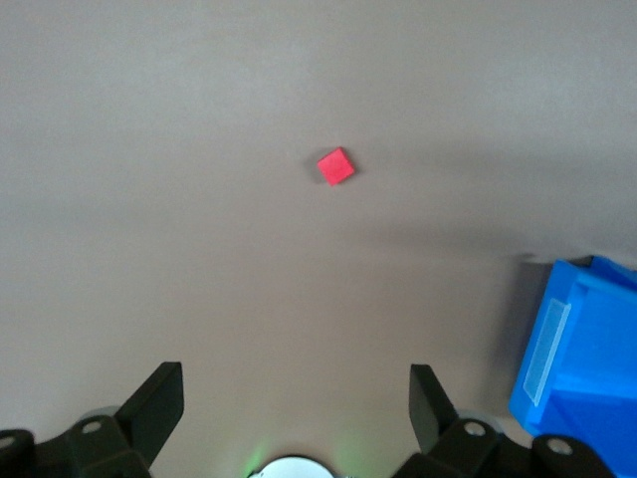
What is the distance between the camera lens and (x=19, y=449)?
95 mm

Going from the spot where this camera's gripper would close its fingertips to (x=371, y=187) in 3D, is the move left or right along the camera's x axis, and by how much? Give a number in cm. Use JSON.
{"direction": "right", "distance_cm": 7.7}

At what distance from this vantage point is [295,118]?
0.49 metres

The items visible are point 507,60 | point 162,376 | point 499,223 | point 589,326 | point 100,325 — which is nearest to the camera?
point 162,376

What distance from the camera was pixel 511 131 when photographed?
47.3 cm

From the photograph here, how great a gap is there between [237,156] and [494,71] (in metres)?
0.33

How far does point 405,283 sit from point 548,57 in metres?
0.33

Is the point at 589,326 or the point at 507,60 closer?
the point at 507,60

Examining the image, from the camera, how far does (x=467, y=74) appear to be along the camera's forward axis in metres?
0.46

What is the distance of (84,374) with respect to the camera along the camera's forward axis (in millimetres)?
644

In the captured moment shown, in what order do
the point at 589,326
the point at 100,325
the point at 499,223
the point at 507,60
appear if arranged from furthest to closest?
the point at 100,325 → the point at 589,326 → the point at 499,223 → the point at 507,60

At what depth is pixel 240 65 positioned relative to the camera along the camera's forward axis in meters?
0.48

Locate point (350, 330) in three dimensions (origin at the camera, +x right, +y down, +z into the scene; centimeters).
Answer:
(4.4, 12.9, 57.5)

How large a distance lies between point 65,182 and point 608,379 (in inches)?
33.10

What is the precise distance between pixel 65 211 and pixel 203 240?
20.8 centimetres

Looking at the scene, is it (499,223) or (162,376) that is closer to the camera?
(162,376)

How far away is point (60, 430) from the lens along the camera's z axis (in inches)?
27.12

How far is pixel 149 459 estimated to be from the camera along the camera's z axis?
12.3cm

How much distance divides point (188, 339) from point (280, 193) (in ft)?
0.91

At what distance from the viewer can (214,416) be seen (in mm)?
648

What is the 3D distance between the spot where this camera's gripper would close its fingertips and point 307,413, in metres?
0.51

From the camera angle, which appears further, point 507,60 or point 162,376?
point 507,60

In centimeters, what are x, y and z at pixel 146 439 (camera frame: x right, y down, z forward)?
(-5.5, 6.2, 12.0)

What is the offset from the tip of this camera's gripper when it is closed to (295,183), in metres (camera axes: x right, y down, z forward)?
(-0.025, -0.142, 0.352)

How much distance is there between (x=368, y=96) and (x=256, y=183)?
0.604 feet

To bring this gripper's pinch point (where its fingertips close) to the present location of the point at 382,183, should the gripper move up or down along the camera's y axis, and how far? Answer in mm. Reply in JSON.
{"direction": "up", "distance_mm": 140}

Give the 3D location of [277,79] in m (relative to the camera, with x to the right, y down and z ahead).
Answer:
(-0.055, -0.205, 0.480)
